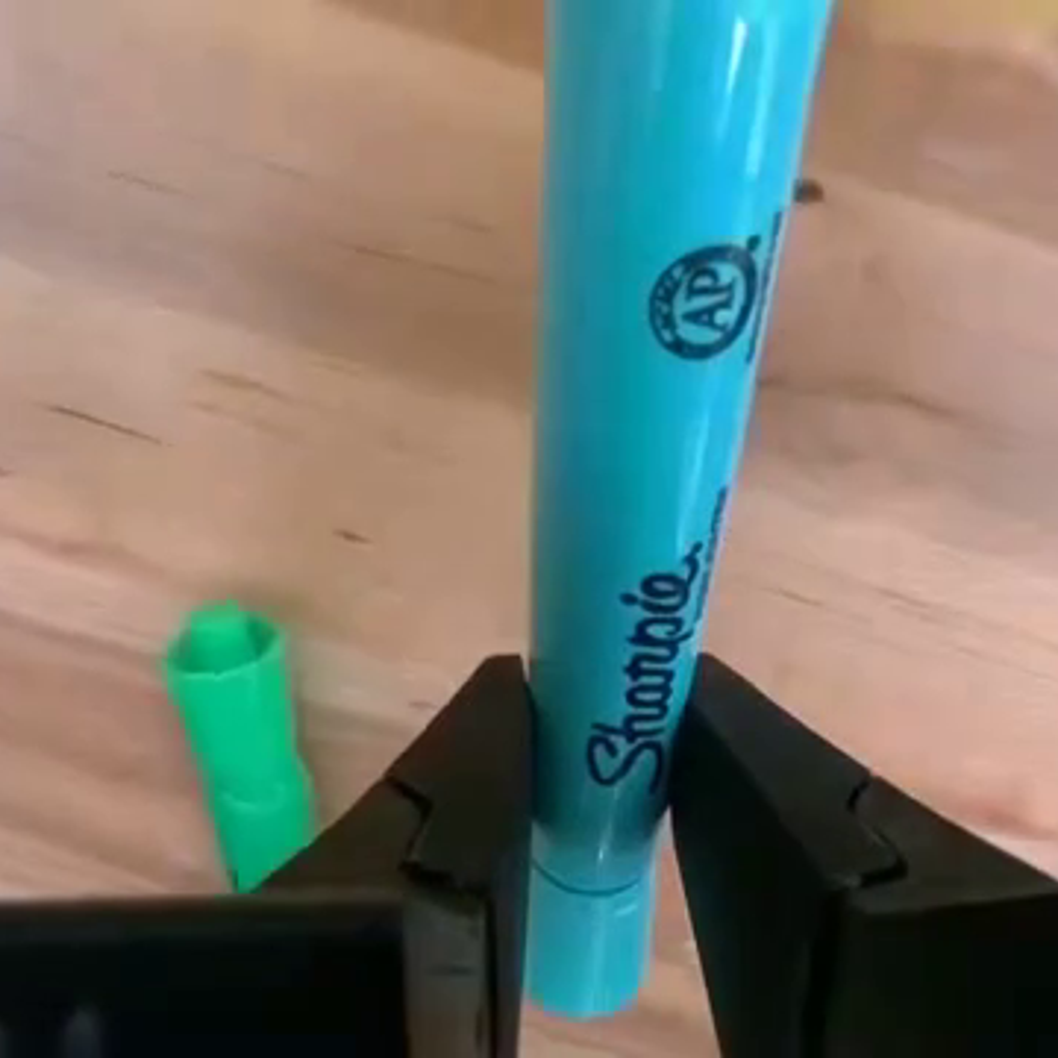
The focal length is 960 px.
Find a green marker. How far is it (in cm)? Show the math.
Position in the image: (224, 659)
Endpoints: (197, 758), (292, 727)
Size in the image = sqrt((292 - 197)^2 + (758 - 727)^2) = 100 px
Actual size ≈ 1.6 cm
Depth = focal length * actual size / size in the image = 960 * 1.6 / 100 = 15.4 cm
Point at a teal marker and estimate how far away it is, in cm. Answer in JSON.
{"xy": [683, 74], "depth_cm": 5.5}
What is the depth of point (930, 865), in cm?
6.1
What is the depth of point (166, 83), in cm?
12.4
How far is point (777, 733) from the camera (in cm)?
8.3
